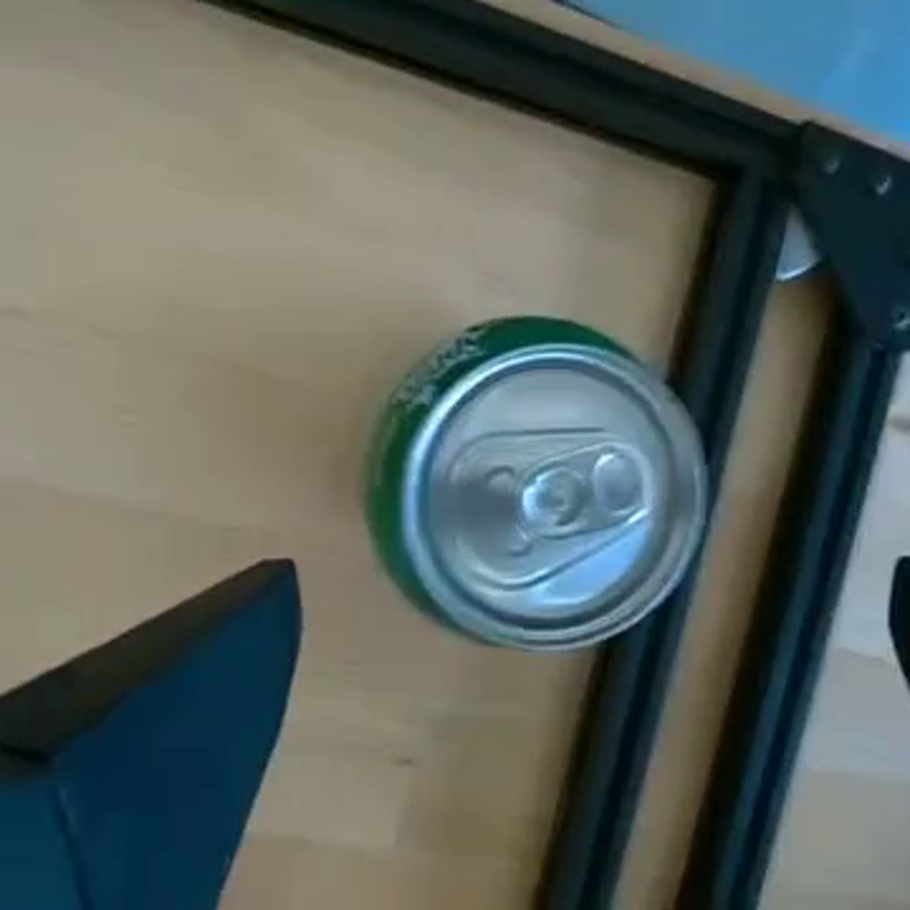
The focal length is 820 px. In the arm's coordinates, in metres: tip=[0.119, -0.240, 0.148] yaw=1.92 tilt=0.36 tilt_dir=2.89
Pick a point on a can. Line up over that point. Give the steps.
Can: at (537, 479)
Going straight down, the gripper lands at: (538, 544)
Offset right in the image ≈ 0.000 m
Offset up in the image ≈ 0.011 m
Image right, in the arm's axes = (cos(yaw), sin(yaw)) = (cos(1.92), sin(1.92)) = (-0.342, 0.940)
Image up, in the arm's axes = (-sin(yaw), cos(yaw)) = (-0.940, -0.342)
Move = offset right × image right + offset up × image up = 0.000 × (-0.342, 0.940) + 0.011 × (-0.940, -0.342) = (-0.010, -0.004) m
New position = tip + move = (0.119, -0.240) + (-0.010, -0.004) = (0.109, -0.244) m
Length of the move = √((-0.010)² + (-0.004)²) = 0.011 m
Lined up before moving (within 0.02 m)? 0.011 < 0.02, so yes
